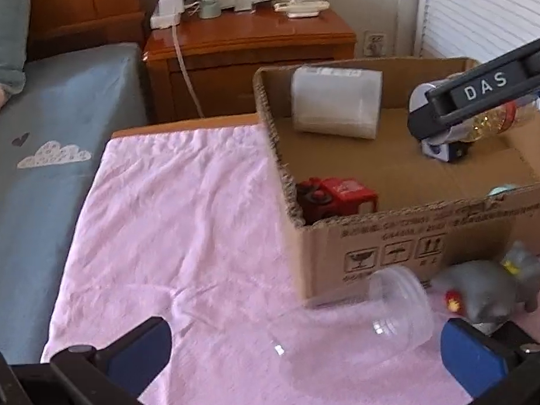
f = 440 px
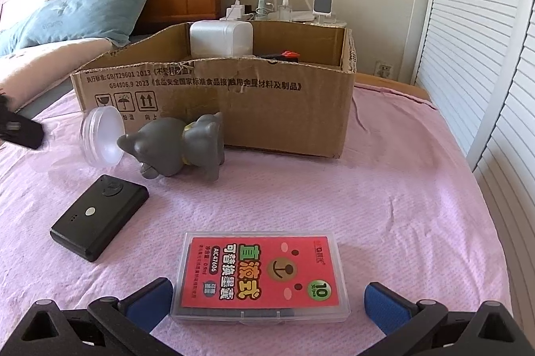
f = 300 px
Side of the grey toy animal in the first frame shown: right.
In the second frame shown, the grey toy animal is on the left.
